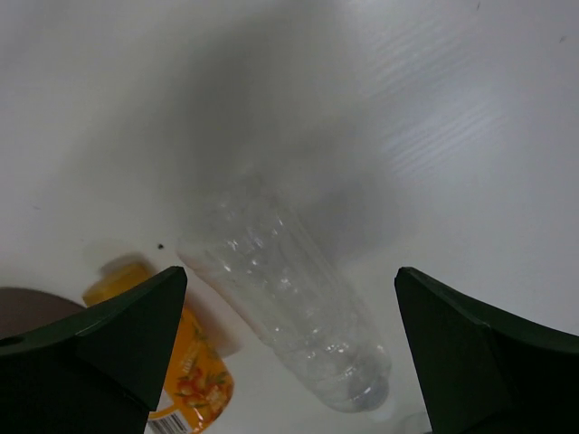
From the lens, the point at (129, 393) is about 9.8 centimeters away.
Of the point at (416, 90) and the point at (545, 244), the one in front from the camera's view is the point at (416, 90).
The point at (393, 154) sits 20.1 centimeters from the camera.
